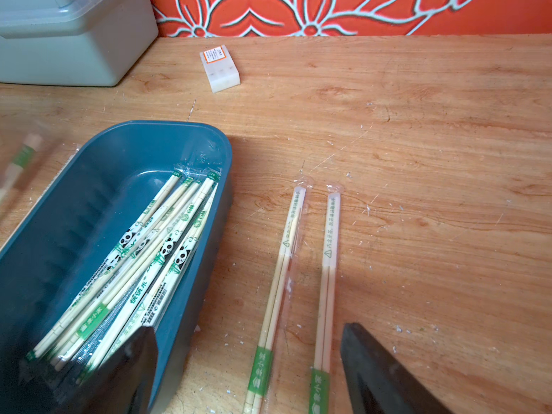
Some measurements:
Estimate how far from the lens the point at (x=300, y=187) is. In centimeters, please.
26 cm.
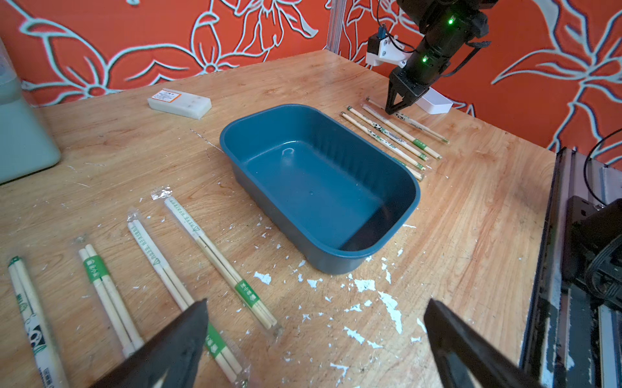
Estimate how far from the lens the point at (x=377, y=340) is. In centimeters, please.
21 cm.
